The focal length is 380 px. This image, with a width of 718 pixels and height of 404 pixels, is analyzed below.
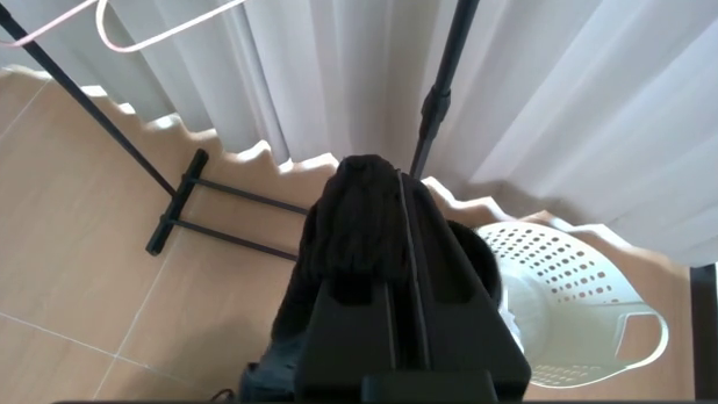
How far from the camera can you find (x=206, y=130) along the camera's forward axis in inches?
55.77

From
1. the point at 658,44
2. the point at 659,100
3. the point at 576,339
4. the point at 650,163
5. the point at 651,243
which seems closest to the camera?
the point at 658,44

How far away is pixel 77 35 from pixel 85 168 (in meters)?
0.501

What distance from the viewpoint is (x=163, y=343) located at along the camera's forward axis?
1.157 metres

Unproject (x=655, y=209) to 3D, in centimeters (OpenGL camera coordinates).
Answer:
(83.3, -2.1, -105.3)

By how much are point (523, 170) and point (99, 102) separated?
160.3 centimetres

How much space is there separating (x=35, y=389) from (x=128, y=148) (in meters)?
0.764

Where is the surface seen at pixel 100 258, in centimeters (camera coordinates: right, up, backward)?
(-86.1, -18.8, -125.7)

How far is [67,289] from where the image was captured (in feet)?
3.978

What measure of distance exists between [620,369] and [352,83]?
2.909 ft

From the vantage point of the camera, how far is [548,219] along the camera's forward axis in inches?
50.84

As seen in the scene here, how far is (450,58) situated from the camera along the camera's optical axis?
1.381 feet

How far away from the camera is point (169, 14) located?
0.859 metres

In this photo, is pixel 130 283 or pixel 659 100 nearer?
pixel 659 100

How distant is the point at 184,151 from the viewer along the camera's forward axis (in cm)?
142.9

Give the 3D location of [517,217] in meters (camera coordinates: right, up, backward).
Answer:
(0.556, -0.055, -1.325)

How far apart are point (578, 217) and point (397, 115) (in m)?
0.704

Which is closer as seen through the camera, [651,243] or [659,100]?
[659,100]

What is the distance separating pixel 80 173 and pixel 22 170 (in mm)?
215

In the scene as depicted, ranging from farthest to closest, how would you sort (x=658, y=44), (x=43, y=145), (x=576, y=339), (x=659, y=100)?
(x=43, y=145) → (x=576, y=339) → (x=659, y=100) → (x=658, y=44)

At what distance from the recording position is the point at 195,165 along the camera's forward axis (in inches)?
54.18

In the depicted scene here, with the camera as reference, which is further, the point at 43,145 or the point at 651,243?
the point at 43,145

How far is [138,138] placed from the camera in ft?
4.776
